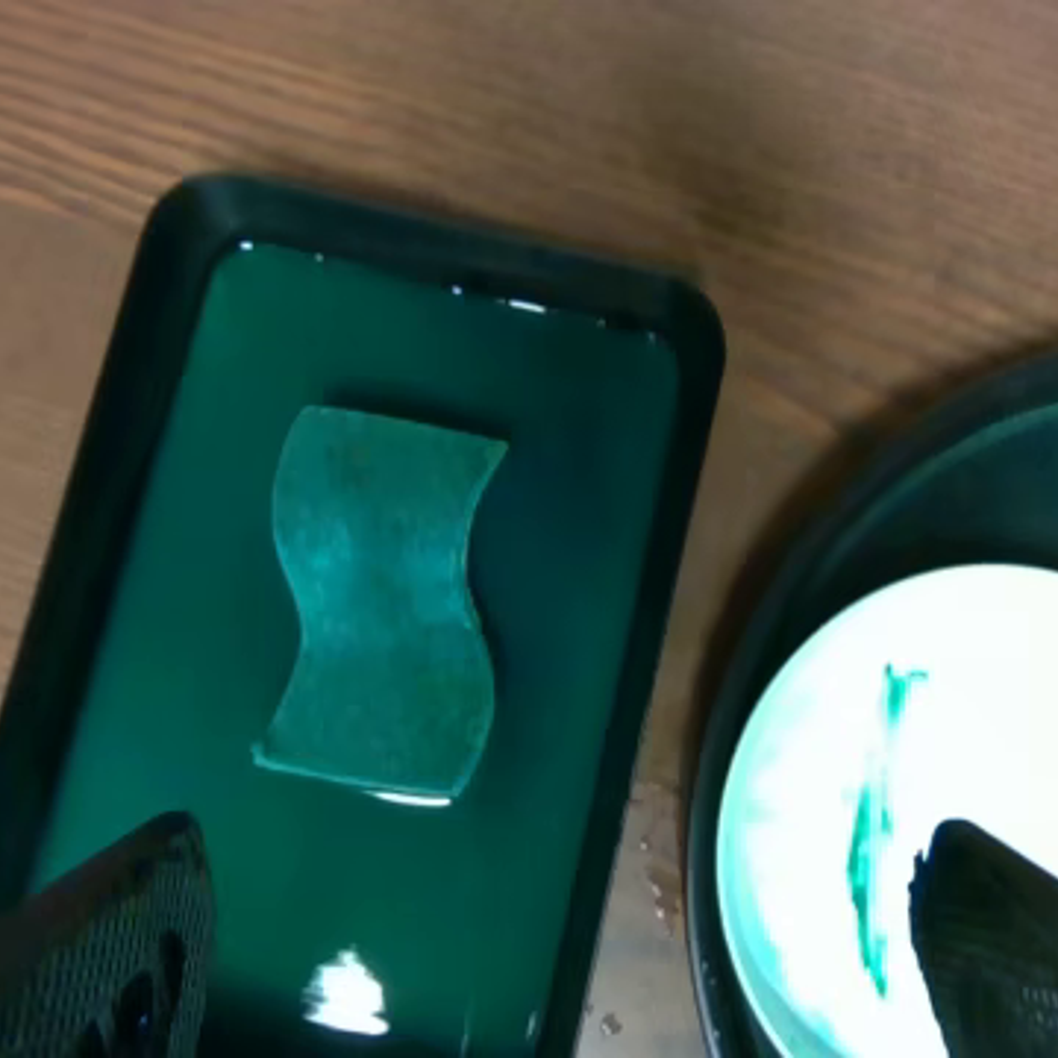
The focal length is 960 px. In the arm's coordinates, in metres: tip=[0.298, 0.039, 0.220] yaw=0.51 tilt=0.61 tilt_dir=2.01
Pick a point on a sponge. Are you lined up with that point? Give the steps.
Sponge: pixel (380, 601)
Spot straight below the gripper: (525, 737)
Error right in the picture ≈ -0.045 m
Error up in the picture ≈ 0.042 m
Picture right, in the arm's axes = (cos(yaw), sin(yaw)) = (cos(0.51), sin(0.51)) = (0.873, 0.488)
Picture up, in the arm's axes = (-sin(yaw), cos(yaw)) = (-0.488, 0.873)
Move = error right × picture right + error up × picture up = -0.045 × (0.873, 0.488) + 0.042 × (-0.488, 0.873) = (-0.060, 0.015) m
New position = tip + move = (0.298, 0.039) + (-0.060, 0.015) = (0.238, 0.054) m
Length of the move = √((-0.060)² + 0.015²) = 0.062 m
Lined up (within 0.02 m)? 0.062 ≥ 0.02, so no
